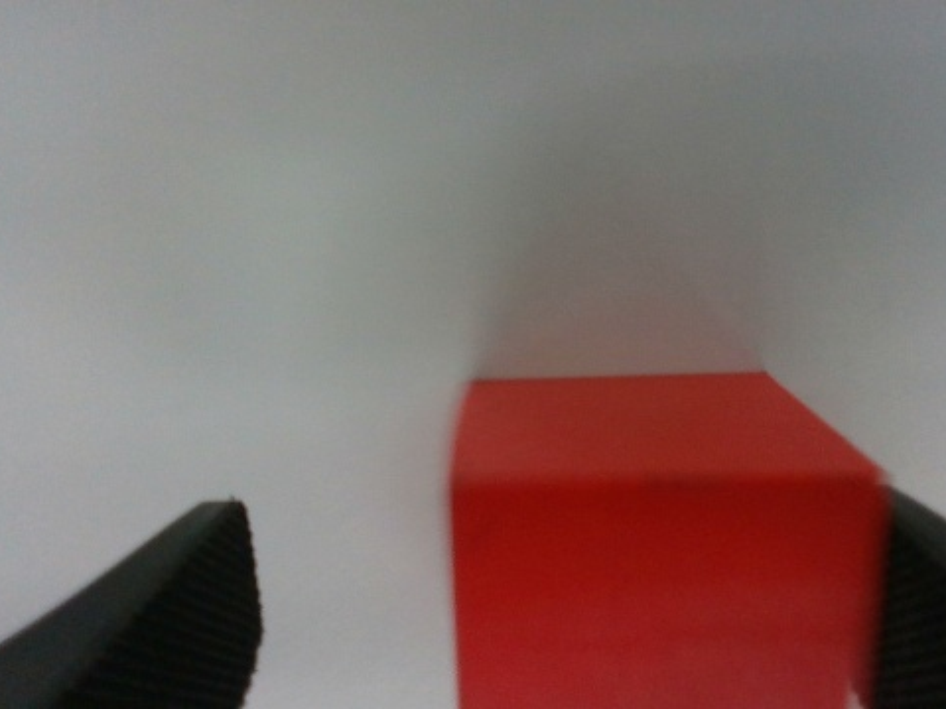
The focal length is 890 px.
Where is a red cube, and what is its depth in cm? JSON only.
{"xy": [671, 511], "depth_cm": 10.9}
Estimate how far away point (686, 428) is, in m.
0.128
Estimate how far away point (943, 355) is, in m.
0.158
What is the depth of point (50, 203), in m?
0.146
